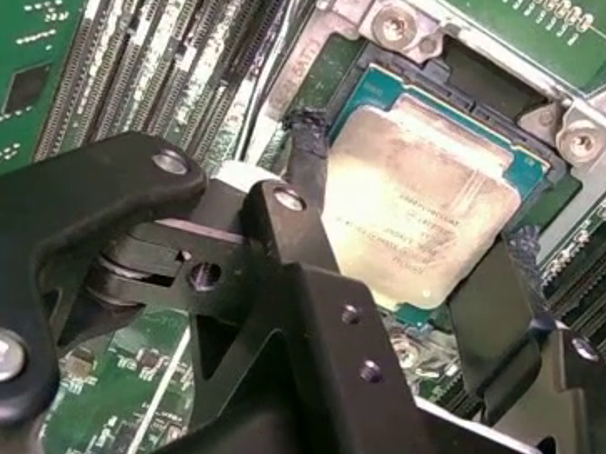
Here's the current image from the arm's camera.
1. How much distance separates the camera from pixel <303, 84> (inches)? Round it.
Approximately 6 inches
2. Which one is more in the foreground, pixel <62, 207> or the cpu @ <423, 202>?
Pixel <62, 207>
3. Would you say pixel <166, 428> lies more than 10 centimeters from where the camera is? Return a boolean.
True
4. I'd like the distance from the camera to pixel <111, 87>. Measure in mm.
Approximately 144 millimeters
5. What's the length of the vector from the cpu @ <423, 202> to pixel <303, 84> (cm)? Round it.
Approximately 4 centimeters
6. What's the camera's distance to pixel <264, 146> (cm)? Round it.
Approximately 15 centimeters
